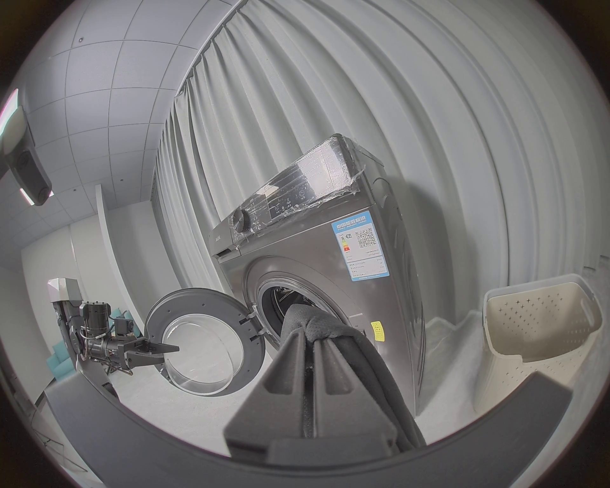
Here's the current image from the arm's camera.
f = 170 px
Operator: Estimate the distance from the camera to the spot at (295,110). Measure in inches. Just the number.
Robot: 27.6
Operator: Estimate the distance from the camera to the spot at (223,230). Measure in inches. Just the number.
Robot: 19.3
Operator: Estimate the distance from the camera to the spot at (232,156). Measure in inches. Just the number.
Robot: 41.0
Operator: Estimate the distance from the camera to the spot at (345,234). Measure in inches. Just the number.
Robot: 10.5
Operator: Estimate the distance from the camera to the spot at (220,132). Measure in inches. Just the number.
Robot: 40.5
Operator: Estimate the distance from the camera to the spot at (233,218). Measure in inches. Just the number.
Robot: 17.4
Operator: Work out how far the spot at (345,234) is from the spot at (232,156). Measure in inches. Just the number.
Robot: 45.2
